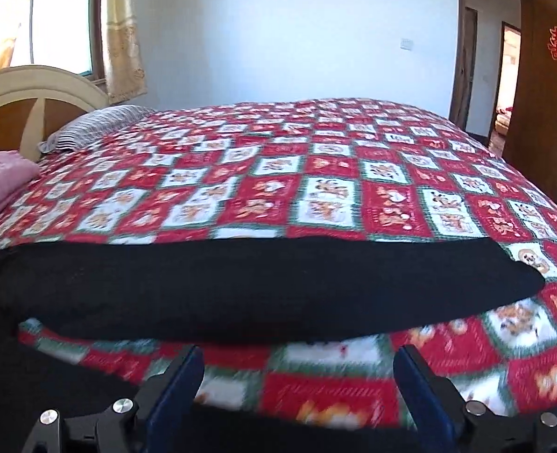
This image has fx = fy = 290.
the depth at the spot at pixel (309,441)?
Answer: 14.0 centimetres, roughly.
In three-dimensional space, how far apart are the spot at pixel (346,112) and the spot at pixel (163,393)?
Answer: approx 111.2 centimetres
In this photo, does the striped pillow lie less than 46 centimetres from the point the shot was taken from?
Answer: No.
